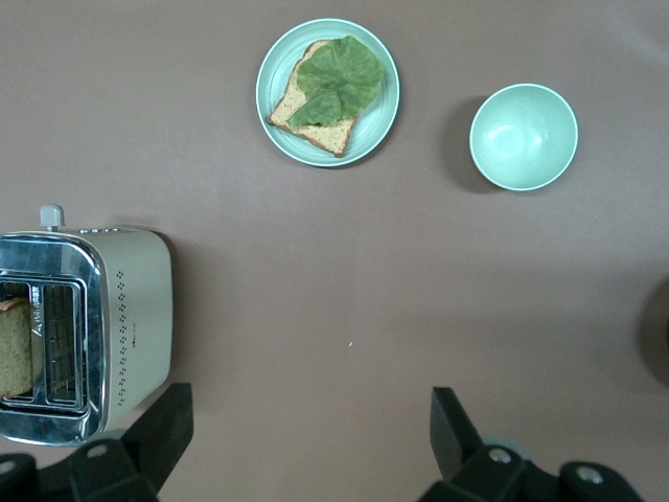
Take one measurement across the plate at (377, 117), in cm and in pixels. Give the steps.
Real size ≈ 19.8 cm
Opposite edges: (256, 93), (398, 93)
Size in the image = 398 - 256 = 142 px
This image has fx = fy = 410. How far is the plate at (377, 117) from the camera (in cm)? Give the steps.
Depth = focal length * real size / size in the image = 410 * 19.8 / 142 = 57.2 cm
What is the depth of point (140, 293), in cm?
52.2
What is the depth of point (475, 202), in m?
0.58
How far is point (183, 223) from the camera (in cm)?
61.3
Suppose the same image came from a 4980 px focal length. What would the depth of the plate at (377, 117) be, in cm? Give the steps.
Depth = focal length * real size / size in the image = 4980 * 19.8 / 142 = 694.4 cm
